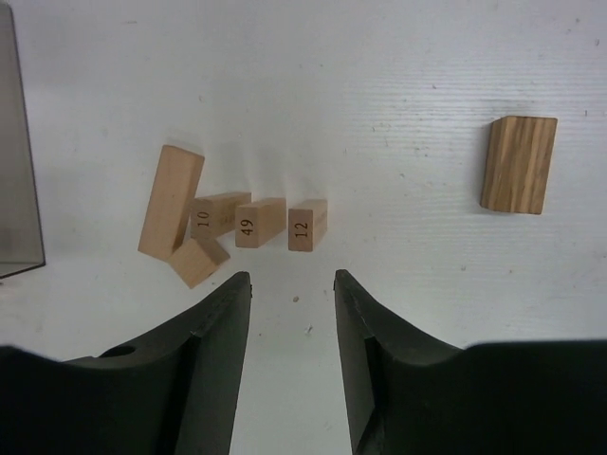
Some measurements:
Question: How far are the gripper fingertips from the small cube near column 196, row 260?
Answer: 151 millimetres

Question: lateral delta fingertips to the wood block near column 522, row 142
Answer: 140 millimetres to the right

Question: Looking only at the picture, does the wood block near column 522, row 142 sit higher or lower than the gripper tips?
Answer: higher

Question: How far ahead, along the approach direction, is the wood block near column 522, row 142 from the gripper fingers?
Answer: 107 millimetres

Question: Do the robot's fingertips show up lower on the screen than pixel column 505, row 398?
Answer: no

